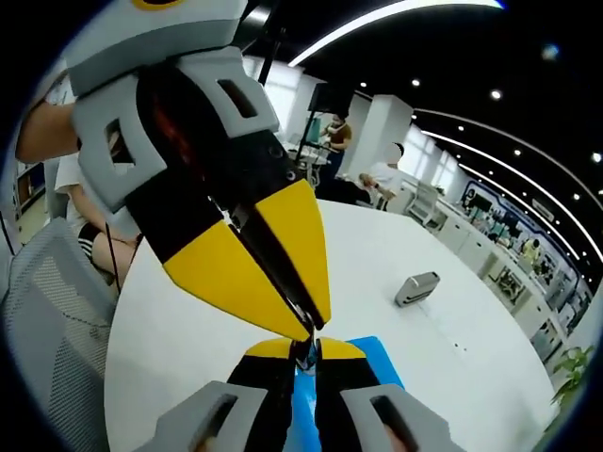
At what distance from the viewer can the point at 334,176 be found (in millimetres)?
2380

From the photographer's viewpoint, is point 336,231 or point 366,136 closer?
point 336,231

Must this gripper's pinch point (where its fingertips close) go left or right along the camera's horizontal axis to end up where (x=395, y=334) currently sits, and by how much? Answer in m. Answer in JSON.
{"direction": "right", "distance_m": 0.153}

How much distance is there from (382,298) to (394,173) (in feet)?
6.409

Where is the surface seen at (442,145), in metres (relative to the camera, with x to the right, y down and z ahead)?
(4.117, -2.795, 4.395)

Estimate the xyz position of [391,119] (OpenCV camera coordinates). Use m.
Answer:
(1.570, -2.164, 2.862)

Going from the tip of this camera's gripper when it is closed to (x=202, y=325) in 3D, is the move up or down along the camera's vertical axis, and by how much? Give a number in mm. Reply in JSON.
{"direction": "down", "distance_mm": 51}

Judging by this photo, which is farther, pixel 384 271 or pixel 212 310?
pixel 384 271

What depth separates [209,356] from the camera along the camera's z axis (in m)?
0.186

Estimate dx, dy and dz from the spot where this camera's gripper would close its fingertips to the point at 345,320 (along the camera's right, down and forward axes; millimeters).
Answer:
(62, 70, 173)

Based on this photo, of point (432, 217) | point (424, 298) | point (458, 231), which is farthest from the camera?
point (432, 217)

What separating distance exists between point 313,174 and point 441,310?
214.8 cm

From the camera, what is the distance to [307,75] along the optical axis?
330.8 centimetres

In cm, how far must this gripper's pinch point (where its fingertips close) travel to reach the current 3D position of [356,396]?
8.1

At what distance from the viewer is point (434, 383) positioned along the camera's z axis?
205 millimetres

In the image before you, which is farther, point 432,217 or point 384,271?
point 432,217

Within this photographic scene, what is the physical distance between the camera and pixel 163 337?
178mm

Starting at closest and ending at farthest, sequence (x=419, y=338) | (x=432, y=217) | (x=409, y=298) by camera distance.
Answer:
(x=419, y=338)
(x=409, y=298)
(x=432, y=217)

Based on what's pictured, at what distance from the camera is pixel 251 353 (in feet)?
0.254

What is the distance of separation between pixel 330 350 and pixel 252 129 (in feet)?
0.322

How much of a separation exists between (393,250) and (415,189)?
2782 millimetres

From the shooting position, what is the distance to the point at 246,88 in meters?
0.059

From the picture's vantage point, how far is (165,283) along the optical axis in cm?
24.7

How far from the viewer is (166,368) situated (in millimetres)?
148

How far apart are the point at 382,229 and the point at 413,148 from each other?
197.68 inches

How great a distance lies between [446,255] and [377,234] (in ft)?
1.236

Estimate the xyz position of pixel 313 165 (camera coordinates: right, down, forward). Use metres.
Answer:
(0.104, -0.856, 2.198)
